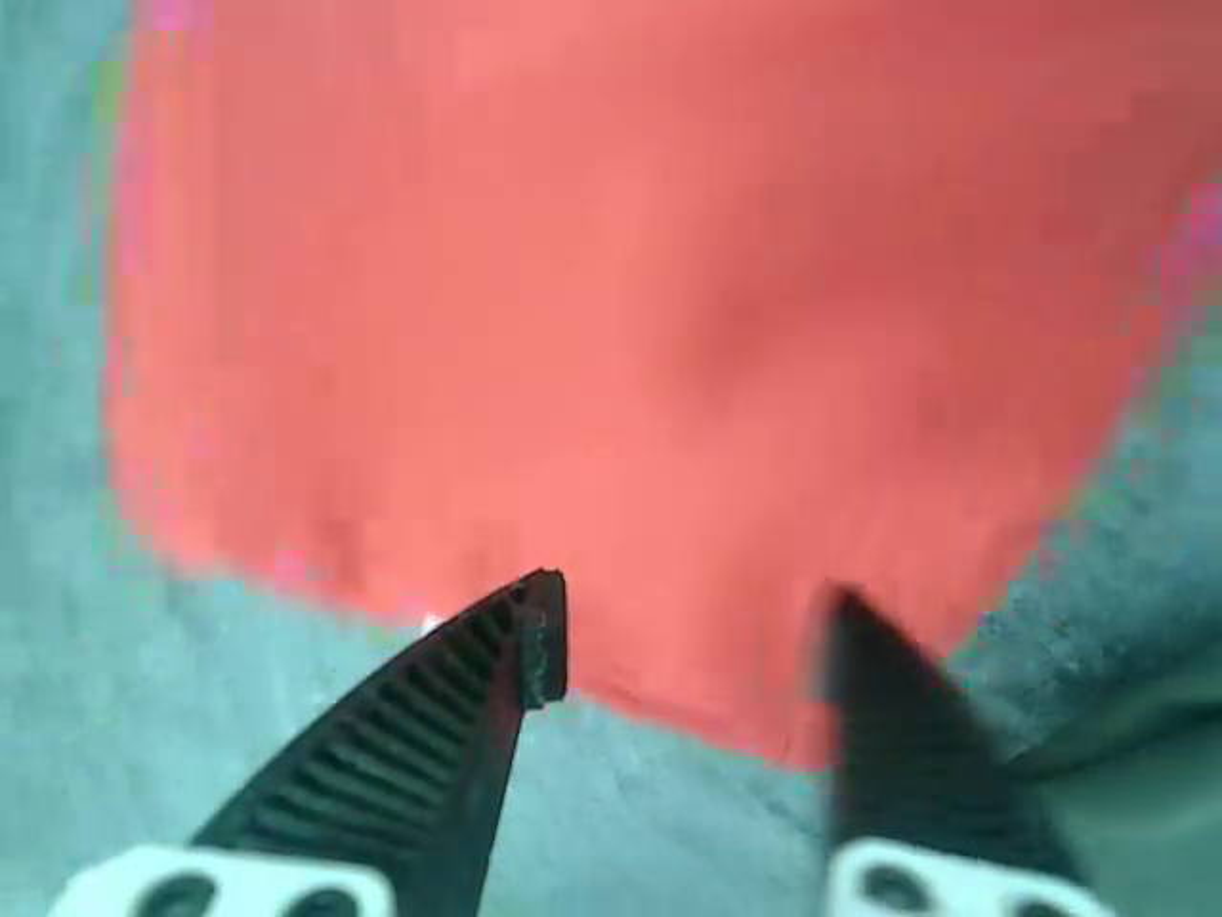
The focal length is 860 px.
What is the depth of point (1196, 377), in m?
0.17
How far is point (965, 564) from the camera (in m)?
0.19
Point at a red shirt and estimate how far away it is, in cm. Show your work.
Position in the image: (632, 287)
Edges: (107, 383), (1133, 383)
Size in the image = 1133 - 107 = 1026 px
True size ~ 20.8 cm
Distance from the camera = focal length * true size / size in the image = 860 * 20.8 / 1026 = 17.4 cm
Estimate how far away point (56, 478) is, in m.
0.19
